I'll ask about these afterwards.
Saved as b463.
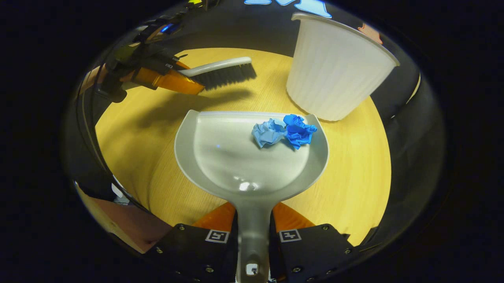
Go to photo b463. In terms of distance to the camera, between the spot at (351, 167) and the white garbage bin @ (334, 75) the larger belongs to the spot at (351, 167).
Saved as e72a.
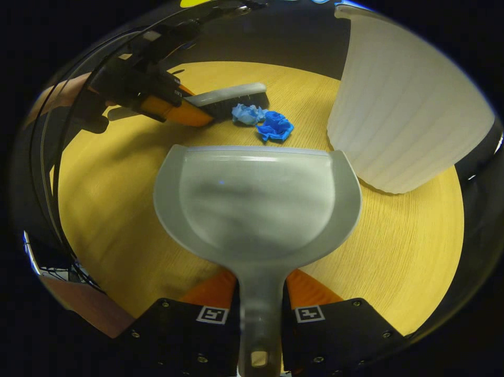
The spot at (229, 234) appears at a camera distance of sixteen centimetres.
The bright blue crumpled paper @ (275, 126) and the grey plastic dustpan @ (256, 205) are fourteen centimetres apart.
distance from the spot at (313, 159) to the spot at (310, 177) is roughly three centimetres
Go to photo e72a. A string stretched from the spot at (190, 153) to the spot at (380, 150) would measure twenty-two centimetres.
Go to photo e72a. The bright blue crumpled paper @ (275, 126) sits twenty-three centimetres from the camera.
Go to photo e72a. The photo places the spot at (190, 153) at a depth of nineteen centimetres.
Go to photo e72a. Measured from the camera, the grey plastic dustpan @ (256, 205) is seventeen centimetres away.
